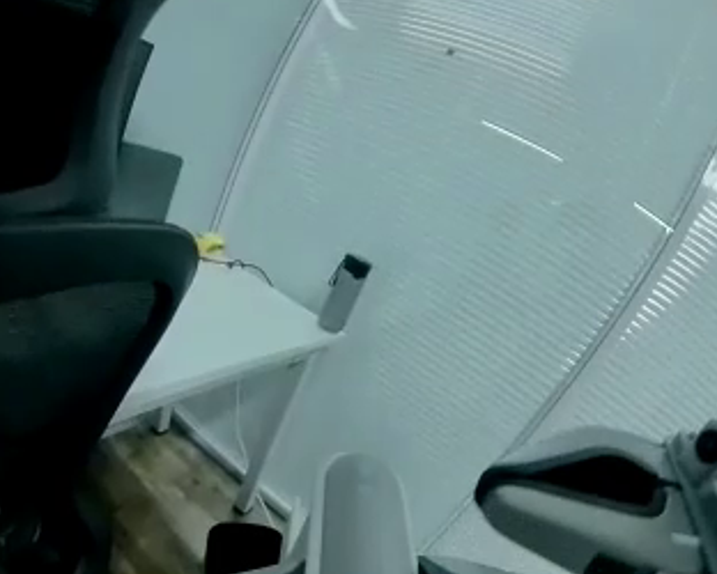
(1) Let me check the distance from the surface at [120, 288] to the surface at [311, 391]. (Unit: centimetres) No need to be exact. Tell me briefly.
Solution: A string stretched from the surface at [120, 288] to the surface at [311, 391] would measure 91 centimetres.
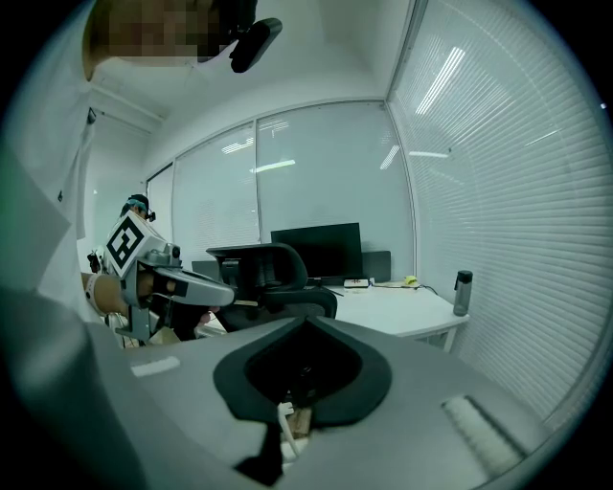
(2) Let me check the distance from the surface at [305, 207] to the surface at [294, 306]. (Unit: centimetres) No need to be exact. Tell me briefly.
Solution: A string stretched from the surface at [305, 207] to the surface at [294, 306] would measure 89 centimetres.
